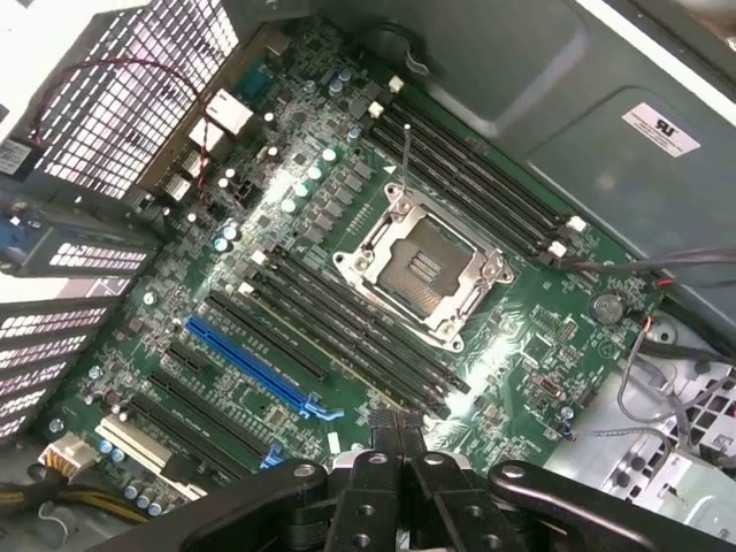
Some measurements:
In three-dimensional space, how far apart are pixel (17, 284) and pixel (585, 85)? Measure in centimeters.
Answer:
25.9 centimeters
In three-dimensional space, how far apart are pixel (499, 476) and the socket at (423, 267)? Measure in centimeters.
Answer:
20.1 centimeters
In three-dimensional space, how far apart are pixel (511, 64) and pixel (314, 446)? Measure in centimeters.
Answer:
24.8 centimeters
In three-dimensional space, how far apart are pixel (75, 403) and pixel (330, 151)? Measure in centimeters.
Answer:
22.8 centimeters
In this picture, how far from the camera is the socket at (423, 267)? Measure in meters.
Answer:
0.293 meters
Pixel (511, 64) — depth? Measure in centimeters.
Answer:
22.1 centimeters
